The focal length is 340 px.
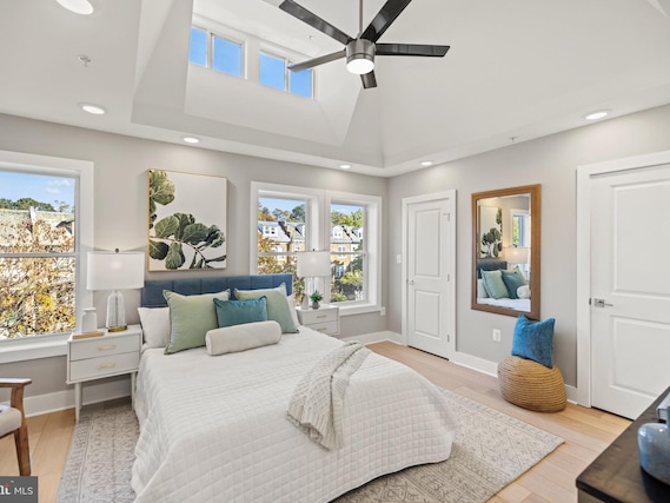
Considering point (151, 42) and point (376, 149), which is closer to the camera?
point (151, 42)

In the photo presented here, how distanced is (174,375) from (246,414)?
29.6 inches

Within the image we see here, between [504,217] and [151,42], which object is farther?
[504,217]

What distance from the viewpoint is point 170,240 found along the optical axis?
10.9ft

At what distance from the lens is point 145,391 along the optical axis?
228cm

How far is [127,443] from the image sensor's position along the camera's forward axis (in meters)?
2.37

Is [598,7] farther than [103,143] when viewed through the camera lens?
No

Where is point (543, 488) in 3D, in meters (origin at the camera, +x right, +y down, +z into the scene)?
(1.21, 1.37, 1.98)

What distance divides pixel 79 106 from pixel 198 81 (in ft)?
3.11

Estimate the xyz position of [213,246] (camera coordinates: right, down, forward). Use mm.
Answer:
(-1265, -50, 3538)

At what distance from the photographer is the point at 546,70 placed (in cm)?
262

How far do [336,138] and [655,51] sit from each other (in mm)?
2687

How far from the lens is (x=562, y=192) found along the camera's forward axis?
3.14 metres

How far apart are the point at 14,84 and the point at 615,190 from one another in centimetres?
456

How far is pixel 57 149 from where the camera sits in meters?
2.86

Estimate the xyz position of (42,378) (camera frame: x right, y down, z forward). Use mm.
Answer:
(-2416, 1051, 2801)

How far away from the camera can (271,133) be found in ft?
11.6

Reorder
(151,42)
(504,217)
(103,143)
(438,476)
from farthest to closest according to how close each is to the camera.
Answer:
(504,217), (103,143), (151,42), (438,476)

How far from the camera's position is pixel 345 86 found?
11.6ft

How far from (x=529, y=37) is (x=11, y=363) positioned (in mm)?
4686

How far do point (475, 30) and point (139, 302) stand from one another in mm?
3685

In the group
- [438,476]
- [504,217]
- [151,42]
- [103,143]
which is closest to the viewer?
[438,476]

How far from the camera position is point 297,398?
1753mm
